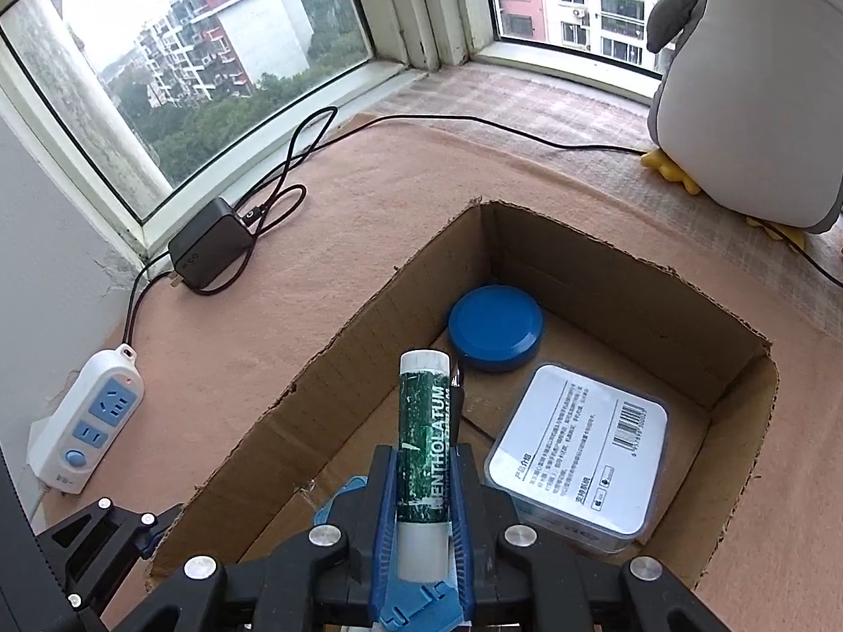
**Question:** Width of the lip balm stick near (425, 368) please. I need it in mm.
**Answer:** approximately 14 millimeters

**Question:** Between the cardboard box near (624, 320) and the lip balm stick near (425, 368), what's closest to the camera?
**Answer:** the lip balm stick

